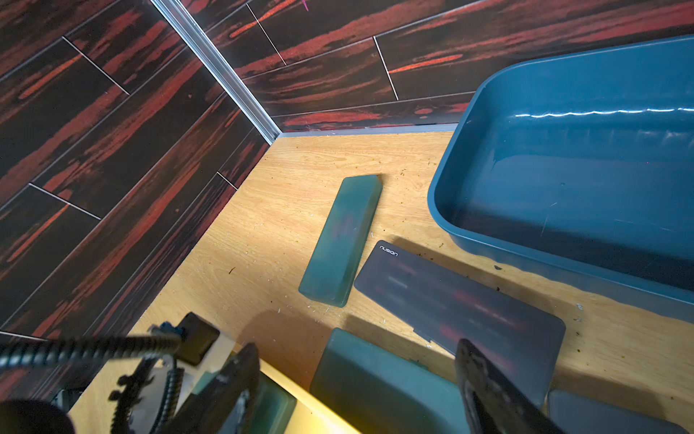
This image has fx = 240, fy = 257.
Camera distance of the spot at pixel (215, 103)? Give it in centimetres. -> 65cm
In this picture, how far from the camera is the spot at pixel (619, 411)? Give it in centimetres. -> 16cm
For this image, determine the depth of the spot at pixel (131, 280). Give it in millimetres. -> 582mm
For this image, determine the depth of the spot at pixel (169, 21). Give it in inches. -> 22in
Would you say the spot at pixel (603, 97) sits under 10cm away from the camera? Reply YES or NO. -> NO
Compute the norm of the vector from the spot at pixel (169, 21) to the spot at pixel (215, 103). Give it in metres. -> 0.17m
